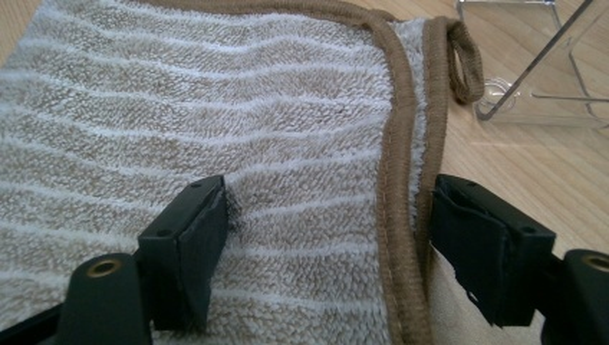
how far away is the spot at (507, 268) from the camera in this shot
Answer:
about 0.064 meters
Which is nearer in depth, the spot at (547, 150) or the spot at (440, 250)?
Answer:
the spot at (440, 250)
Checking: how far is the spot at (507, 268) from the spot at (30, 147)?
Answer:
about 0.136 meters
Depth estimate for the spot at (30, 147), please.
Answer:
about 0.099 meters
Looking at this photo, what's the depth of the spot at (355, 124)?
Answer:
about 0.102 meters
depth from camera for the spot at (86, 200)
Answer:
about 0.096 meters
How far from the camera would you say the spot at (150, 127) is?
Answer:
about 0.108 meters
